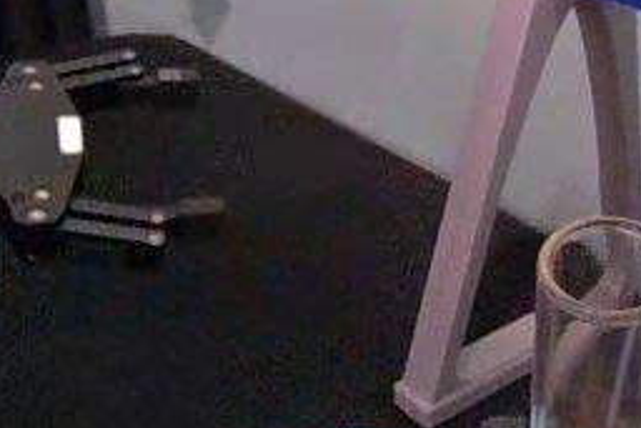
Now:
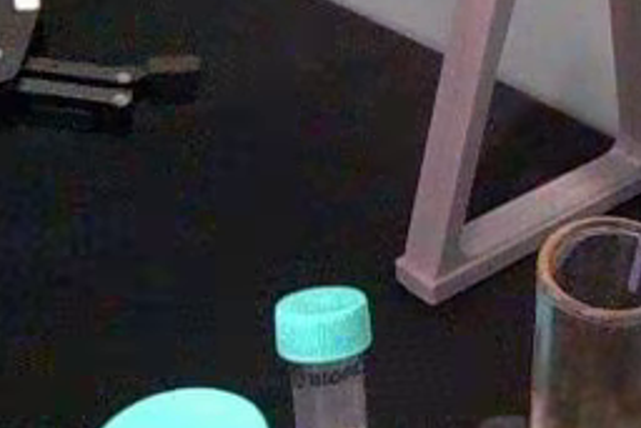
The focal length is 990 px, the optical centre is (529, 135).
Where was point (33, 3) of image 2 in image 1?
[77, 147]
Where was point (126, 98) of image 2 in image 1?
[160, 238]
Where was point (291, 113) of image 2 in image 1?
[293, 233]
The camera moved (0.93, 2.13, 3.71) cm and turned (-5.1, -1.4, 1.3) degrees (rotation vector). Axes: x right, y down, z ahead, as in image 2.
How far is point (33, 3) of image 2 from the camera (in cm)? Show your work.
Match in image 1: (77, 147)
Lens distortion: small
Without the rotation = (77, 147) rotated by (5.1, 1.4, -1.3) degrees = (104, 69)
Shift in x = 104 - 33 = 71 px
Pixels from centre = 104 - 529 = -425 px
Depth = (focal length * move right - pixels from centre * move ahead) / shift = (990 * 0.93 - (-425) * 3.71) / 71 = (920.7 - (-1576.75)) / 71 = 2497.45 / 71 = 35.2 cm
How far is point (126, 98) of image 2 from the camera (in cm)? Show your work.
Match in image 1: (160, 238)
Lens distortion: small
Without the rotation = (160, 238) rotated by (5.1, 1.4, -1.3) degrees = (191, 157)
Shift in x = 191 - 126 = 65 px
Pixels from centre = 191 - 529 = -338 px
Depth = (focal length * move right - pixels from centre * move ahead) / shift = (990 * 0.93 - (-338) * 3.71) / 65 = (920.7 - (-1253.98)) / 65 = 2174.68 / 65 = 33.5 cm
